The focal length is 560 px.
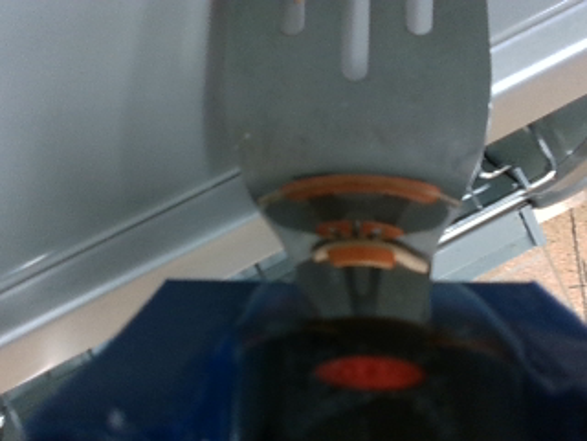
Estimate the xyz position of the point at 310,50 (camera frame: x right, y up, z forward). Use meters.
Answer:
(0.001, 0.029, 0.095)

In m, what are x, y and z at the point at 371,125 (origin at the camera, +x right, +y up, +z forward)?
(0.011, 0.015, 0.092)

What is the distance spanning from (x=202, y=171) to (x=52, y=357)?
0.170 ft

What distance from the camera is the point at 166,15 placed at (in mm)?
111

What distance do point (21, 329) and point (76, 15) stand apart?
6.2 cm

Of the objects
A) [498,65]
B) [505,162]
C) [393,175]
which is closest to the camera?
[393,175]

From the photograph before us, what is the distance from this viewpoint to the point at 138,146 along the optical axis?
108mm

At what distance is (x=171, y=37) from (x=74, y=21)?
0.76 inches

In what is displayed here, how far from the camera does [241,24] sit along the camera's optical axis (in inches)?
3.86

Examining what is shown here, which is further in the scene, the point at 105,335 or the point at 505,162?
the point at 505,162

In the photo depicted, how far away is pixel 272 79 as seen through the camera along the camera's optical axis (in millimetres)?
95

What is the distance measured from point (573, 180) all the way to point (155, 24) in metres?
0.195

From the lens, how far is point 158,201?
10.8 cm

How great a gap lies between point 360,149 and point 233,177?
2.9cm

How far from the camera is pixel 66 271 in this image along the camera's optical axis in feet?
0.349

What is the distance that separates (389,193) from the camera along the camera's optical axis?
9.0cm

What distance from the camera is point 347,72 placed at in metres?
0.094

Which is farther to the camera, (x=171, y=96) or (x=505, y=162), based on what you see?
(x=505, y=162)

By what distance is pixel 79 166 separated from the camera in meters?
0.108

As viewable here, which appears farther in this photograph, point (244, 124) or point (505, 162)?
point (505, 162)

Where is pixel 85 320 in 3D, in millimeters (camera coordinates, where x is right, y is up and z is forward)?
(-43, -20, 112)

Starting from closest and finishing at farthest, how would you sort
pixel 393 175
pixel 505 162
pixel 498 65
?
pixel 393 175 → pixel 498 65 → pixel 505 162

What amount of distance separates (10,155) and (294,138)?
0.056m
